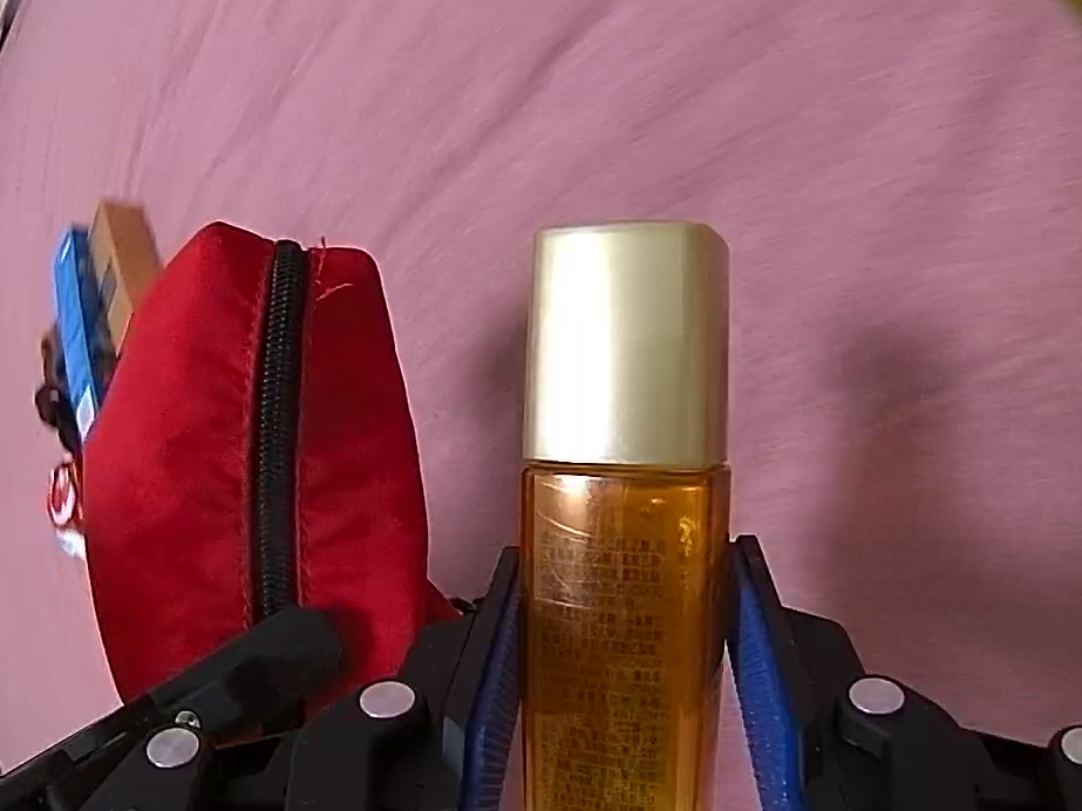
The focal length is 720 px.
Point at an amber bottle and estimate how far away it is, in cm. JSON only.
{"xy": [621, 593], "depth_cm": 10.8}
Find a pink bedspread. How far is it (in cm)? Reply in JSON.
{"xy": [746, 6], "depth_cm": 21.4}
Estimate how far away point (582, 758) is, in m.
0.109
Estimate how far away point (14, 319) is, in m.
0.617
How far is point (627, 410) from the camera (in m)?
0.109
